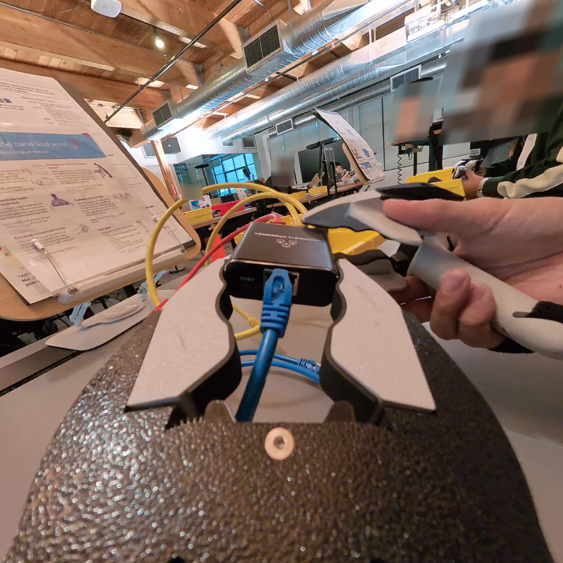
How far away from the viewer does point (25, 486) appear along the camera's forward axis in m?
0.19

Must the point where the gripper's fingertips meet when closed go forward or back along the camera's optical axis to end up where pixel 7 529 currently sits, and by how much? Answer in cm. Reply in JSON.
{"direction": "forward", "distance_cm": 2.1}

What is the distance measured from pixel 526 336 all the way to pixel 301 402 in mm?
163

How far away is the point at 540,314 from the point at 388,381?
116 millimetres

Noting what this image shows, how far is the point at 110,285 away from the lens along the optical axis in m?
0.37

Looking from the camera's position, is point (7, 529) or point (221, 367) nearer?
point (221, 367)

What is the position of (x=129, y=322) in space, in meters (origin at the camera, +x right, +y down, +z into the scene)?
(-0.289, 0.077, 0.450)

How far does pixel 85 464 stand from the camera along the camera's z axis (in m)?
0.05

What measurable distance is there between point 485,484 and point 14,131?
2.103ft

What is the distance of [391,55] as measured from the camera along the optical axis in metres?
4.56

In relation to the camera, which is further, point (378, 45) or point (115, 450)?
point (378, 45)

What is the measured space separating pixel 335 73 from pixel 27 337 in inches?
253.86

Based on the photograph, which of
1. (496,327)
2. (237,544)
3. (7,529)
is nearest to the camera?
(237,544)

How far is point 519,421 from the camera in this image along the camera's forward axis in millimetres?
163

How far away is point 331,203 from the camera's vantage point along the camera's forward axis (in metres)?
0.16

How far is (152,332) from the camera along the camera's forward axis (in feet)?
0.26

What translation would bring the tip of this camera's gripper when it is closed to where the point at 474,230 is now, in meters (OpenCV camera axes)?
(0.118, -0.020, 0.000)

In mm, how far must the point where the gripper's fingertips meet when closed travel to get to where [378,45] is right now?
6407

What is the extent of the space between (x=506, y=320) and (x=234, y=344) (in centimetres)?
15.2

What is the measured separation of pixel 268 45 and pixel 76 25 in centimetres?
259.8

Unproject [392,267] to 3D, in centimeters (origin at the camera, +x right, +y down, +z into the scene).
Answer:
(9.3, -1.1, 19.7)

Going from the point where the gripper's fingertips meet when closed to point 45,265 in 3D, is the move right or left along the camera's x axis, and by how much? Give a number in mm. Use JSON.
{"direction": "left", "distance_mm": 328}

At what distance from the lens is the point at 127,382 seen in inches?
2.54

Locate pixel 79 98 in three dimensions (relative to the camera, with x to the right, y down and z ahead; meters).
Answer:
(-0.433, -0.391, 0.507)

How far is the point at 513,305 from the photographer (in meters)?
0.13

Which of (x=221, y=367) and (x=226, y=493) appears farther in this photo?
(x=221, y=367)

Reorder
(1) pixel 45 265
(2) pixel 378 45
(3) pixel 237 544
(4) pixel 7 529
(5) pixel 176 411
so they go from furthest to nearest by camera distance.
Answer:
(2) pixel 378 45, (1) pixel 45 265, (4) pixel 7 529, (5) pixel 176 411, (3) pixel 237 544
